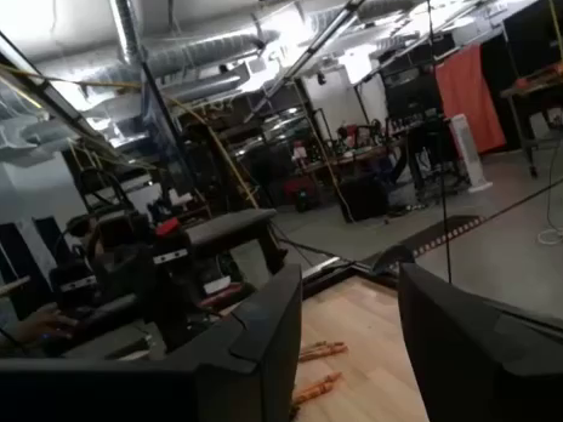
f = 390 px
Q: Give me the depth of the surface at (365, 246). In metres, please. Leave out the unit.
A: 3.64
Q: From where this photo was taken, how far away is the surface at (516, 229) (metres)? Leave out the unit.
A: 2.79
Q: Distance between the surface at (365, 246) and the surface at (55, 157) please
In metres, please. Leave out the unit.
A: 3.86
